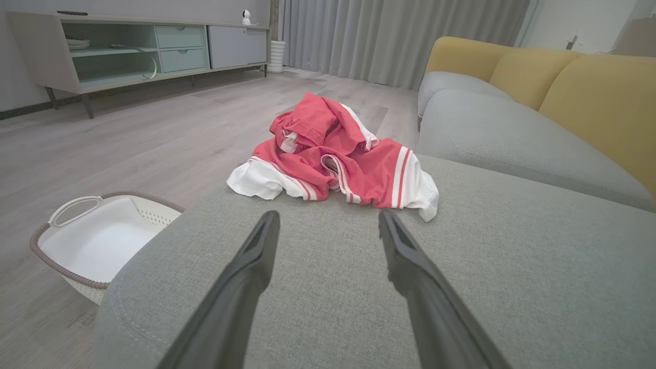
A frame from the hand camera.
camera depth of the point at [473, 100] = 115 cm
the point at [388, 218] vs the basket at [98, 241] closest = the point at [388, 218]
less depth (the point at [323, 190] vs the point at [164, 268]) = the point at [164, 268]
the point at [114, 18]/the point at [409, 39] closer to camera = the point at [114, 18]
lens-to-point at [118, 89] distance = 187 cm
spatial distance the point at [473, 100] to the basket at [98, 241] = 146 cm
